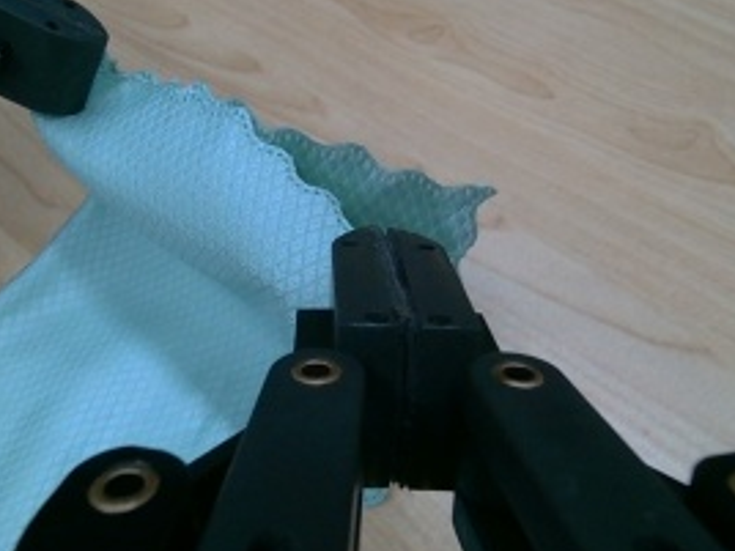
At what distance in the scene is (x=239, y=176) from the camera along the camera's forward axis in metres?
0.116

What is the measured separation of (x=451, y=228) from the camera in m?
0.136

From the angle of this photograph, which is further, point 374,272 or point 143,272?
point 143,272

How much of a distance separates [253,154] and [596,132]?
0.137m

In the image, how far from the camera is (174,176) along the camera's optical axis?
125 millimetres

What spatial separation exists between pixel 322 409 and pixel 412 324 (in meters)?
0.019

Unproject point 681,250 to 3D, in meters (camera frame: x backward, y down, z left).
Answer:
(-0.179, -0.007, -0.092)

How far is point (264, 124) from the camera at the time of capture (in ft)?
0.712

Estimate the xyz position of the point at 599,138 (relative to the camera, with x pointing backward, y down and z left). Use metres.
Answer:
(-0.205, -0.047, -0.078)

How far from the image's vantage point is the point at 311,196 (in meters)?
0.111

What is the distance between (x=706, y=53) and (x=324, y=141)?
0.477 feet

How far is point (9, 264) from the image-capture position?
0.189 m

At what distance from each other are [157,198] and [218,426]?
0.058 meters

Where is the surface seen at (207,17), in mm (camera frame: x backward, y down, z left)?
(-256, -114, 71)

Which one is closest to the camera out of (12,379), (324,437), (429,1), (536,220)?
(324,437)

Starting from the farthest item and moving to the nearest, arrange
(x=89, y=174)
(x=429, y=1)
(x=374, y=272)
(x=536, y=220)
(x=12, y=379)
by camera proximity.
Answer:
1. (x=429, y=1)
2. (x=536, y=220)
3. (x=12, y=379)
4. (x=89, y=174)
5. (x=374, y=272)

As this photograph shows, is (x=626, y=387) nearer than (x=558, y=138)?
Yes

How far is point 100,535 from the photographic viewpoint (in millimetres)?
51

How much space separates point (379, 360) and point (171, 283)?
11.1 cm

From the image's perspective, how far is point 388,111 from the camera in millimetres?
218

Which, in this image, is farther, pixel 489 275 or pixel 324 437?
pixel 489 275

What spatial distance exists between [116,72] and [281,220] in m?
0.072

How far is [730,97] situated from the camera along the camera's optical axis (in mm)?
212
